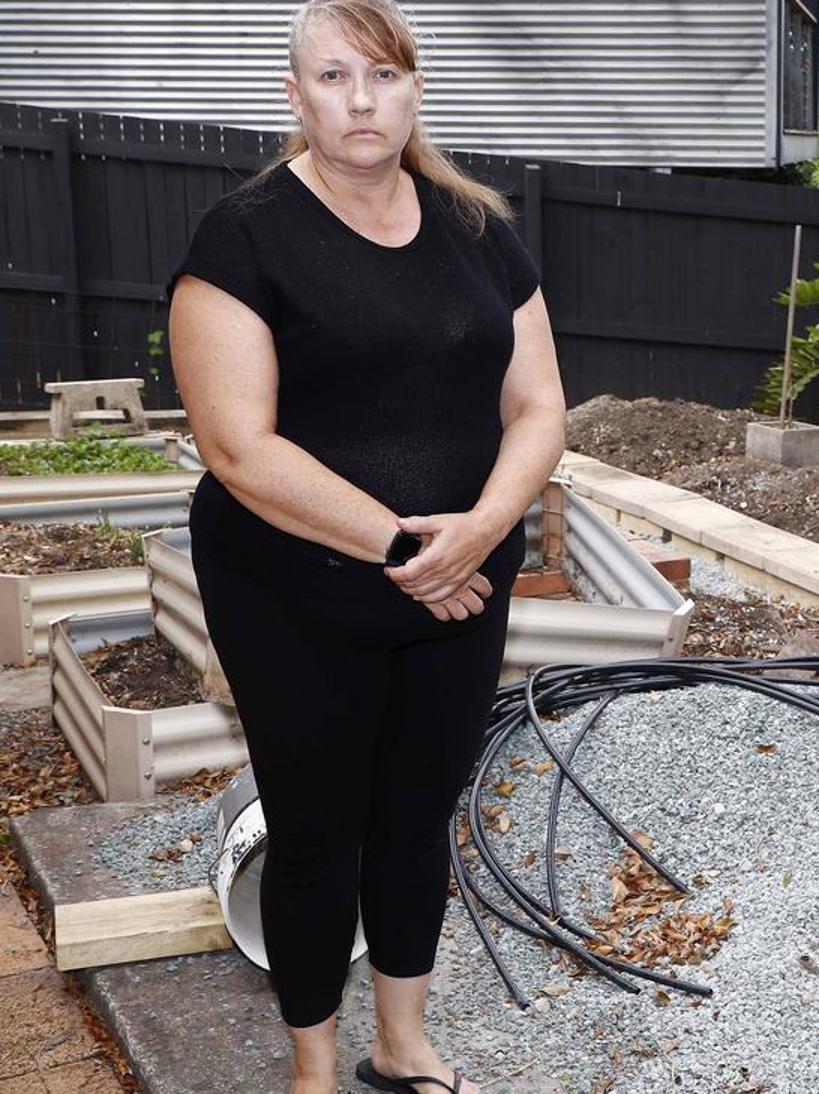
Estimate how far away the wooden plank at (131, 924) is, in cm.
298.4
